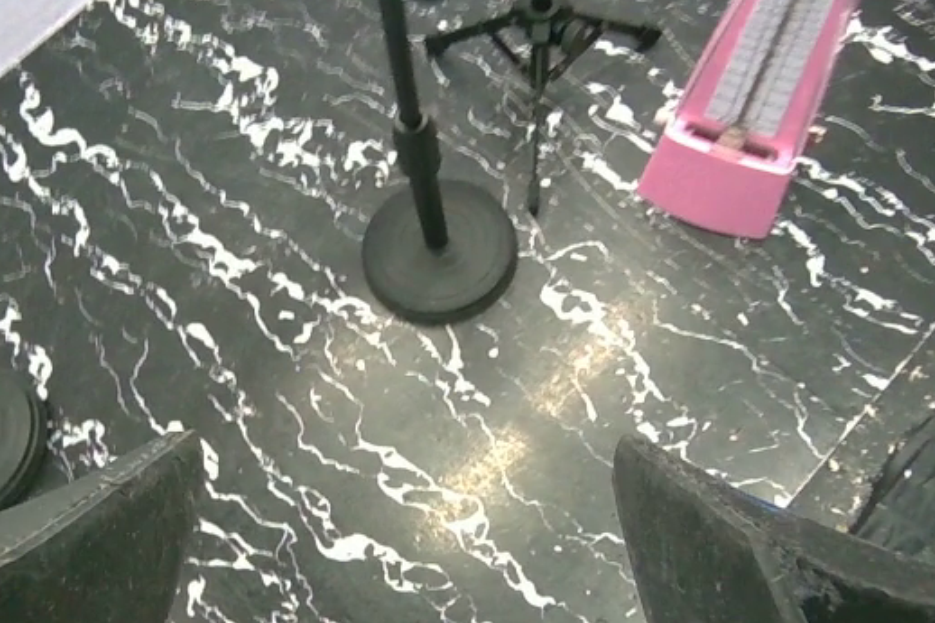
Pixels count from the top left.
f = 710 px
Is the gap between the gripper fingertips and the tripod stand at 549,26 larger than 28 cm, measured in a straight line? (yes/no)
yes
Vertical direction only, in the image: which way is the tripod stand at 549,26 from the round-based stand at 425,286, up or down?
up
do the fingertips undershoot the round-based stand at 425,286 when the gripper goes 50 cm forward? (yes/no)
no
